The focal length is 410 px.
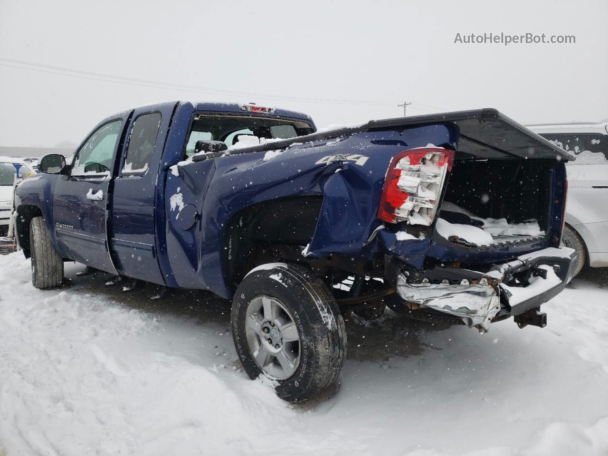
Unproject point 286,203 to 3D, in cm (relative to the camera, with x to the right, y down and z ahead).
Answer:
(-11, -15, 243)

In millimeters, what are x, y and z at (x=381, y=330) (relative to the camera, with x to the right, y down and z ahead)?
(664, 881, 3518)

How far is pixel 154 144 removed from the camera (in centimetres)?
328

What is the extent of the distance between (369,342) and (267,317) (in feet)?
4.02

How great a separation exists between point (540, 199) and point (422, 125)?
60.1 inches

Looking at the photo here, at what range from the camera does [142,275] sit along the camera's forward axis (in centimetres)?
341

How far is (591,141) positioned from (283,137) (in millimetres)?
3635

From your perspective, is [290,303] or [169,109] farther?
[169,109]

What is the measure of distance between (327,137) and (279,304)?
97 cm

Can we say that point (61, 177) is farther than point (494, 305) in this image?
Yes

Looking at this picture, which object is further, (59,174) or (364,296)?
(59,174)

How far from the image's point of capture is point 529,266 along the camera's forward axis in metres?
2.44

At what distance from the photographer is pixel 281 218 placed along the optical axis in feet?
8.70

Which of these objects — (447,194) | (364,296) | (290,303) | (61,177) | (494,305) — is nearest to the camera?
(494,305)

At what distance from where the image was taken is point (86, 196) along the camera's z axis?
12.6 feet

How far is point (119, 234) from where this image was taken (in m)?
3.49

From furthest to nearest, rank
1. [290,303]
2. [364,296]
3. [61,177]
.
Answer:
[61,177] → [364,296] → [290,303]

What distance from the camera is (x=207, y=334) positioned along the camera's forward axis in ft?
11.3

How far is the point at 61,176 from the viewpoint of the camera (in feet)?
14.2

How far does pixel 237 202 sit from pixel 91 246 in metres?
2.15

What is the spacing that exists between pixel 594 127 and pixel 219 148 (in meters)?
4.48

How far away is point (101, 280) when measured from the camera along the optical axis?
529 cm

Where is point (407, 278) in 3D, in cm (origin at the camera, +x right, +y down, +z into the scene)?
(49, 23, 192)
